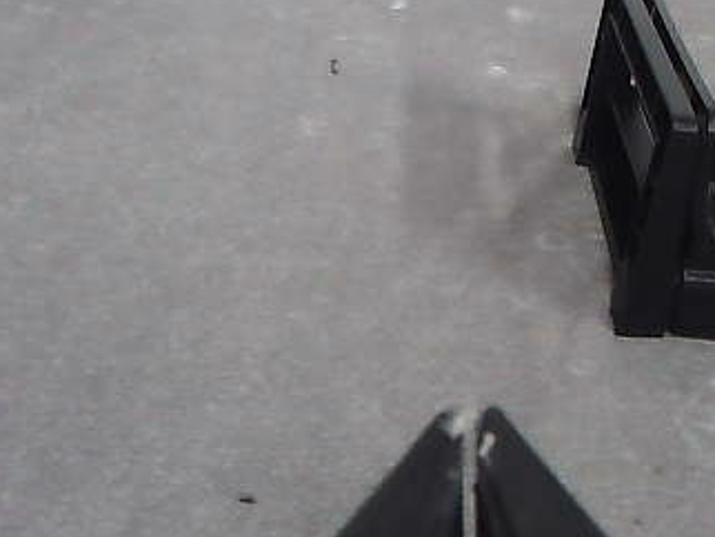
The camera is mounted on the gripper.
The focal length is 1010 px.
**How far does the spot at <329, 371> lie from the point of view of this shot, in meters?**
0.302 meters.

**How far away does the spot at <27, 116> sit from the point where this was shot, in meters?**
0.409 meters.

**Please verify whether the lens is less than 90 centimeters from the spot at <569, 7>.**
Yes.

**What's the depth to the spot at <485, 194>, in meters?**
0.384 meters.

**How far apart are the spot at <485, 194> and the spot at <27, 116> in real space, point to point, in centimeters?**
18.1 centimeters.

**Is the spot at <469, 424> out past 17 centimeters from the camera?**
Yes.

